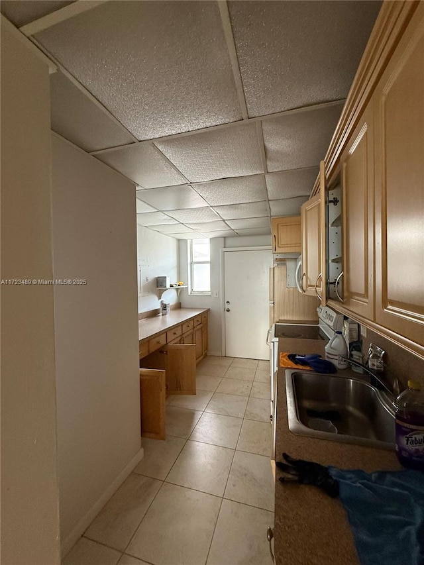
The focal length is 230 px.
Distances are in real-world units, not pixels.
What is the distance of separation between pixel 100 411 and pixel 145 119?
70.5 inches

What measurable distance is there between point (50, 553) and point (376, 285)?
1397 mm

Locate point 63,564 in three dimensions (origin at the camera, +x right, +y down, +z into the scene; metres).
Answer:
(-0.80, 1.53, 1.24)

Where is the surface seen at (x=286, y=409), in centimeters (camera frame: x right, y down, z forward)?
(36, 61, 111)

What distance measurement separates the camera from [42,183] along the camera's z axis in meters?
0.79

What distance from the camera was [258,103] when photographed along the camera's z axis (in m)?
1.07

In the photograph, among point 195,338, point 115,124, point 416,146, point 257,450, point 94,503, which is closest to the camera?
point 416,146

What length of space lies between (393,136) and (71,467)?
2.10 metres

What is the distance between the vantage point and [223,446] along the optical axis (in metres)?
2.10

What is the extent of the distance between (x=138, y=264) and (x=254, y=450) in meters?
2.61

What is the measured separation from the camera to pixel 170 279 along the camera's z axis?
4324 millimetres

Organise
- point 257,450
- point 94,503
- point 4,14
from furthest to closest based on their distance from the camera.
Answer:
point 257,450
point 94,503
point 4,14

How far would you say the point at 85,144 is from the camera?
1379 millimetres

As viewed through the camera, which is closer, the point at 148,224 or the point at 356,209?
the point at 356,209

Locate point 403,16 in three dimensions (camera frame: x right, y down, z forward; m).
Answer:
(0.44, -0.61, 0.52)

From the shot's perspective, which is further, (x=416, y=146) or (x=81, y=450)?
(x=81, y=450)

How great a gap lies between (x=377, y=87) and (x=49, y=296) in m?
1.25

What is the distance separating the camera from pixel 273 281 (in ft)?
10.8

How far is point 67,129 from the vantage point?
1.24 m

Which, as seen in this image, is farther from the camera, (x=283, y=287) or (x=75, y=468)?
(x=283, y=287)

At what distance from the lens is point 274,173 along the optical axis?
1.82m

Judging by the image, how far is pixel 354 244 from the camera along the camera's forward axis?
916mm

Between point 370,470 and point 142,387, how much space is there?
1.86m
